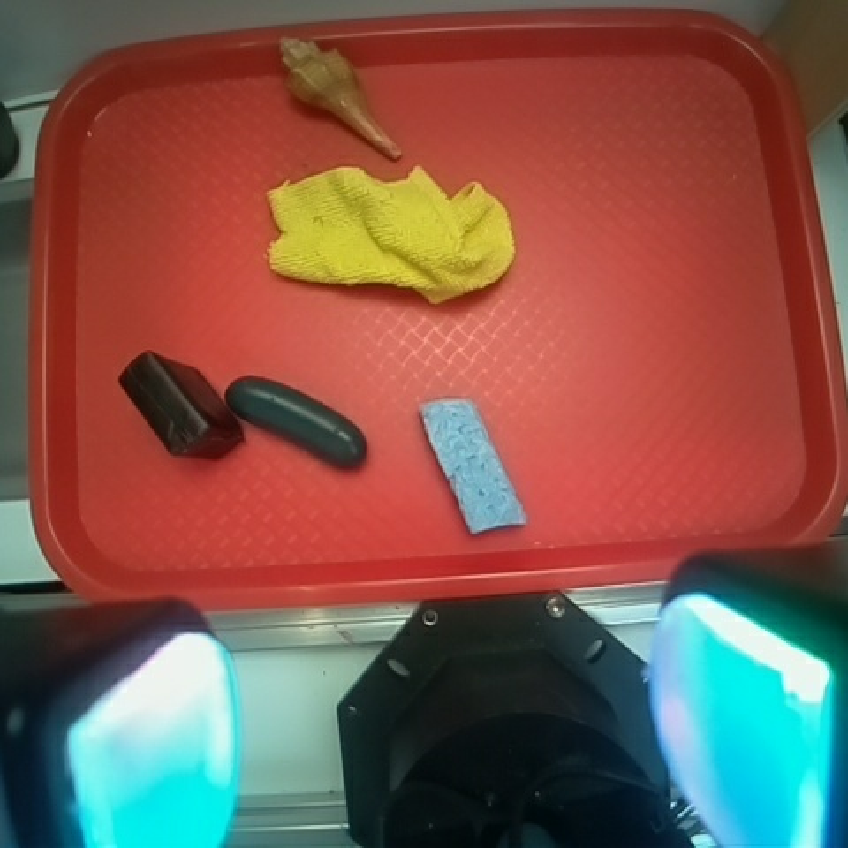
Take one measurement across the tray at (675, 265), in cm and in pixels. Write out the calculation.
Real size ≈ 40.0 cm
Edge pixels: (30, 336), (830, 278)
Apparent size = sqrt((830 - 30)^2 + (336 - 278)^2) = 802 px
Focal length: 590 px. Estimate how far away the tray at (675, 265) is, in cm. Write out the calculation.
Depth = focal length * real size / apparent size = 590 * 40.0 / 802 = 29.4 cm
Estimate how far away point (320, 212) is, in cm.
27.6
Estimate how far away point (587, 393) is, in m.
0.287
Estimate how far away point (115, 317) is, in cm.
28.9
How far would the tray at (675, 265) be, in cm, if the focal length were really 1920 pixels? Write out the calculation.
Depth = focal length * real size / apparent size = 1920 * 40.0 / 802 = 95.8 cm
